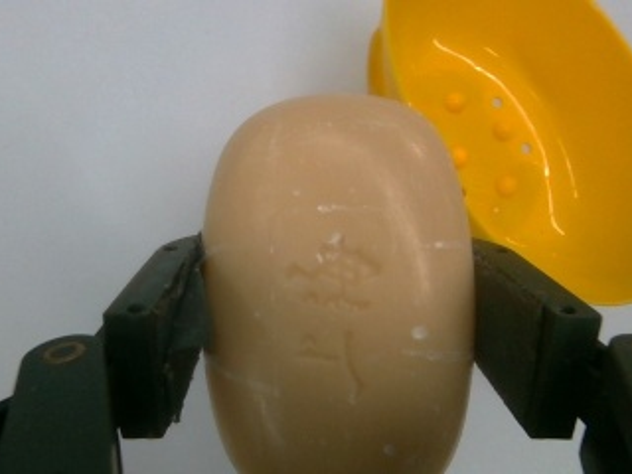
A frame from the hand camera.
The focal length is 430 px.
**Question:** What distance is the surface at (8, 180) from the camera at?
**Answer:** 0.166 m

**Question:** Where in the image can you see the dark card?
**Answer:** I'd need a view that shows the dark card, and this one doesn't.

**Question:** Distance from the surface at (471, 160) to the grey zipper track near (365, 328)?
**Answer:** The camera can't see the grey zipper track from here.

